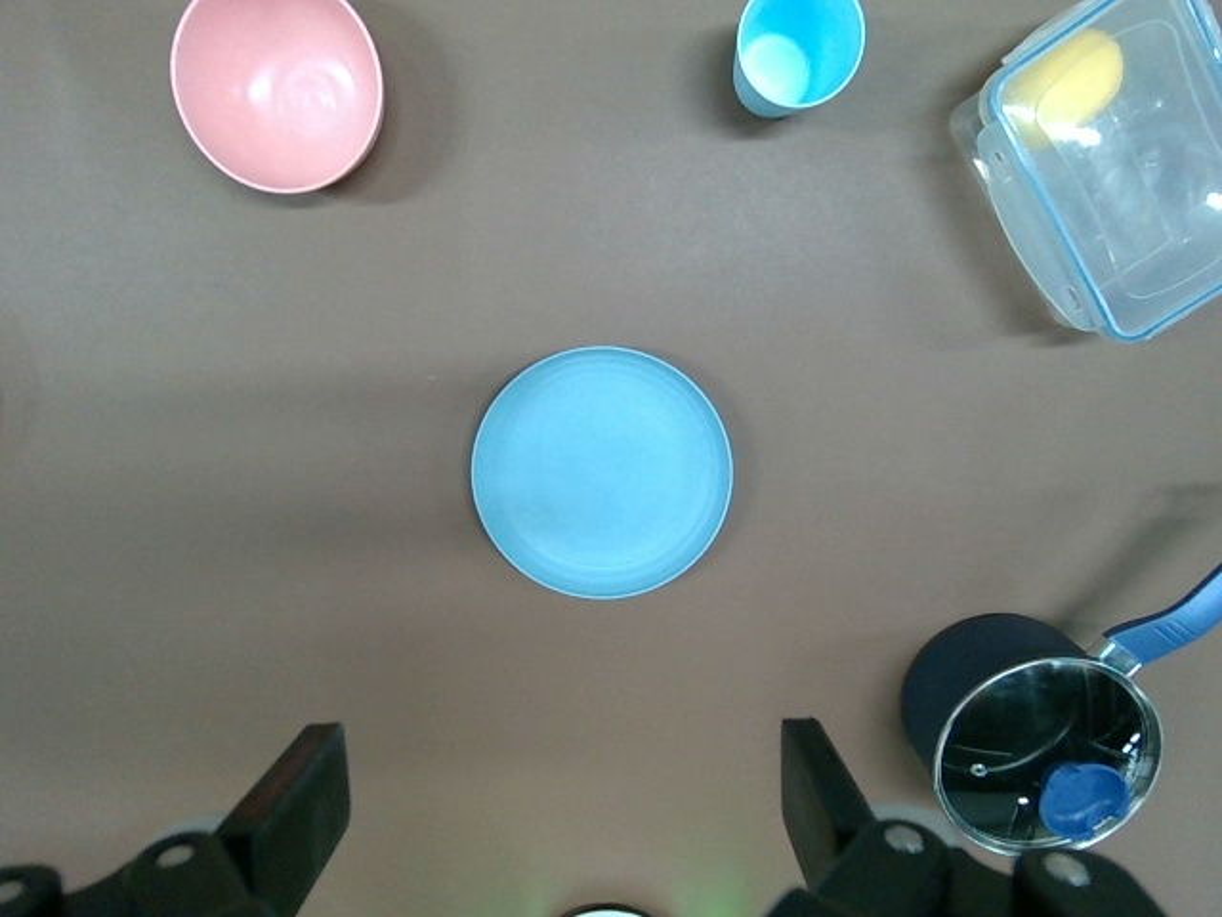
The light blue plate: how wide, in cm? Answer: Approx. 20.5 cm
So how far away from us is the light blue plate in this picture, in cm? Answer: Approx. 58.4 cm
